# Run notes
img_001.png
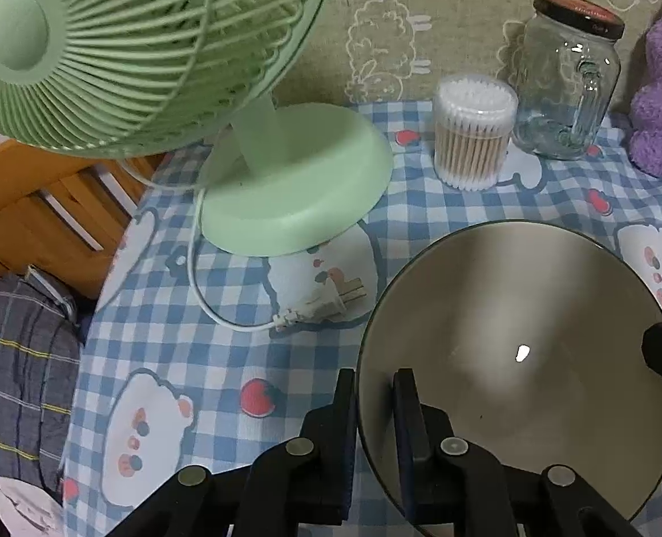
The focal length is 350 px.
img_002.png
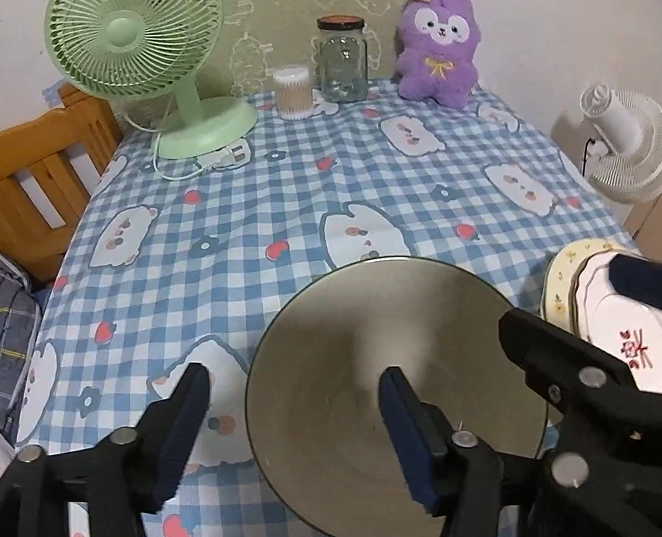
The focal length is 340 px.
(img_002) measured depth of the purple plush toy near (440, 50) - 0.439m
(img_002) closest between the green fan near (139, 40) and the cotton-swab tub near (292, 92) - the green fan
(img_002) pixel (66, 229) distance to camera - 0.637m
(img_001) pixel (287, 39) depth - 0.113m
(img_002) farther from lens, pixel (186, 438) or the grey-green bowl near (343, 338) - the grey-green bowl near (343, 338)
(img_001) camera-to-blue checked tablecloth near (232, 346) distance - 0.215m
